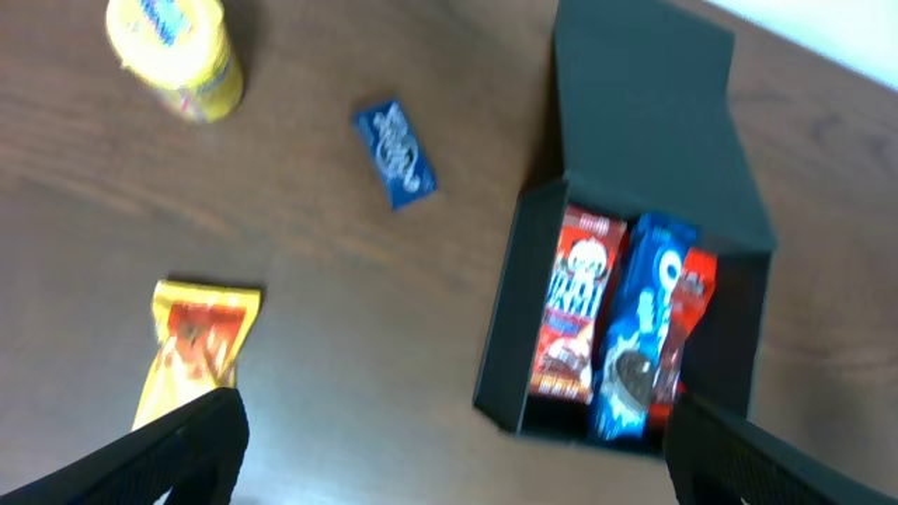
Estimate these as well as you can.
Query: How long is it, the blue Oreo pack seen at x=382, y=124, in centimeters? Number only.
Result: 7.5
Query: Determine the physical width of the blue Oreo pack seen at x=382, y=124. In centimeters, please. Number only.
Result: 3.5
